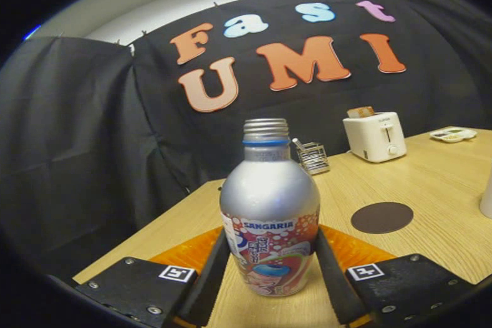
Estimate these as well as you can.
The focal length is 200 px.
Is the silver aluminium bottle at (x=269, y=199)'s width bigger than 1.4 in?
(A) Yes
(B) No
A
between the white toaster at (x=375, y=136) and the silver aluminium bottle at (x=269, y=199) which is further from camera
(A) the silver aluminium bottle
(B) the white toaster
B
